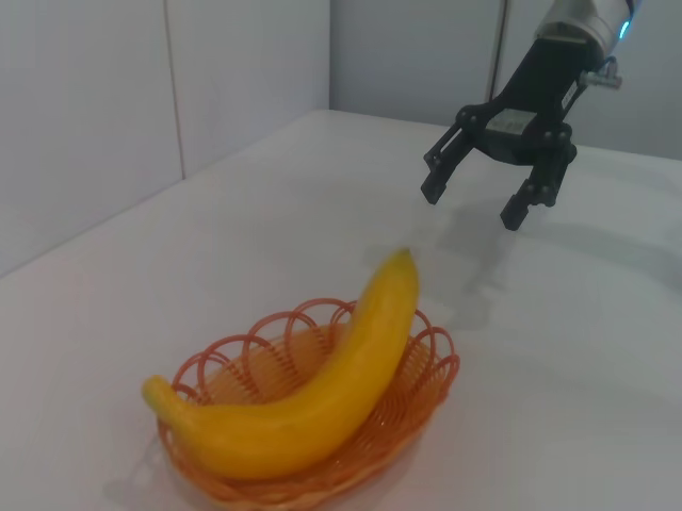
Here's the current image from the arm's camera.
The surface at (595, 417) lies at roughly 0.40 m from the camera.
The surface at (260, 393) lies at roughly 0.40 m from the camera.
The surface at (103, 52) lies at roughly 0.57 m from the camera.
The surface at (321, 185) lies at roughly 0.73 m from the camera.
